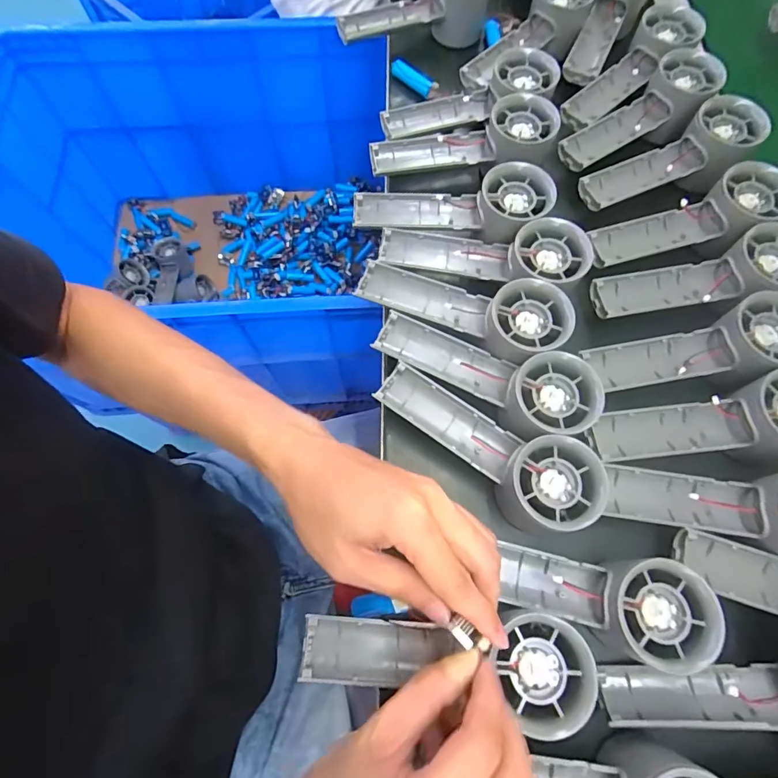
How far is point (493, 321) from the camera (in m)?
0.322
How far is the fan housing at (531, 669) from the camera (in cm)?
25.1
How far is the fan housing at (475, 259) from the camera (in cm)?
35.5
